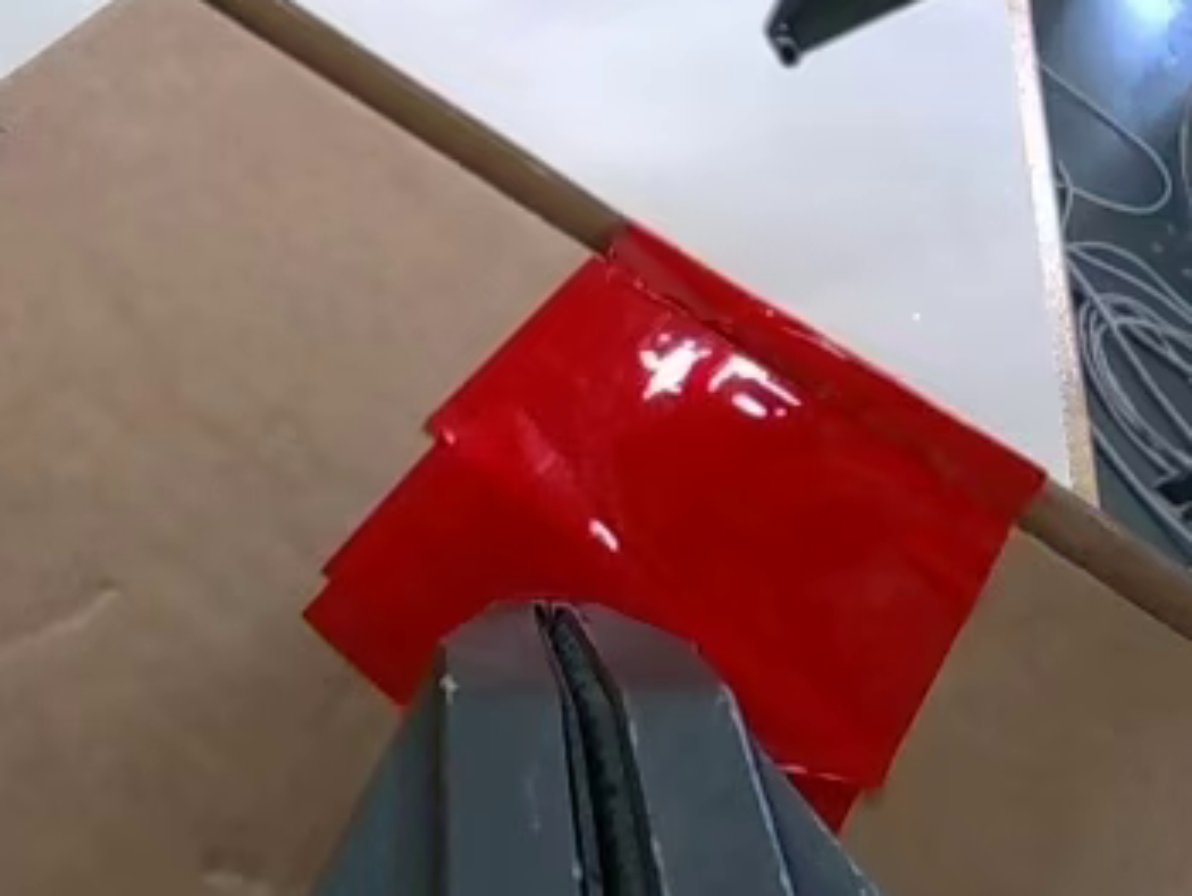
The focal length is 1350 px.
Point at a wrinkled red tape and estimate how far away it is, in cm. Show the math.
Position in the image: (669, 454)
Endpoints: (438, 416), (920, 698)
Size in the image = sqrt((920 - 438)^2 + (698 - 416)^2) = 558 px
True size ≈ 4.8 cm
Distance = focal length * true size / size in the image = 1350 * 4.8 / 558 = 11.6 cm
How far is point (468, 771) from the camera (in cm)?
6.9
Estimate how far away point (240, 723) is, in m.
0.101
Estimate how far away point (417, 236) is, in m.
0.128
